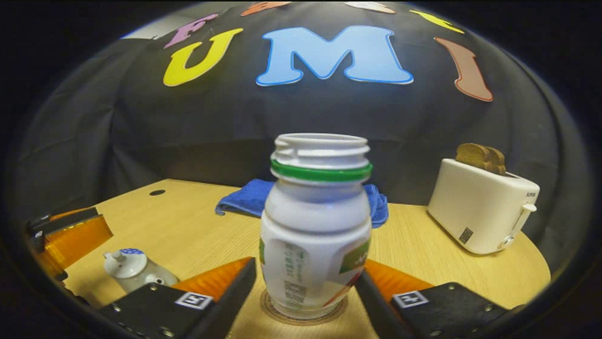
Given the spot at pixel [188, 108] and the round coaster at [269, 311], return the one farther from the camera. The farther one is the spot at pixel [188, 108].
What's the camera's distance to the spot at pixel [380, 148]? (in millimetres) Its depth is about 405 mm.
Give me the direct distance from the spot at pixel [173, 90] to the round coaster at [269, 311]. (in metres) Best guess: 0.702 m.
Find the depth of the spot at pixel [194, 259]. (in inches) Looks like 7.8 in.
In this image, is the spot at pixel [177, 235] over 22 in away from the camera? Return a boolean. false
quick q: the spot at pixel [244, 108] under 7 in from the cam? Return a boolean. false
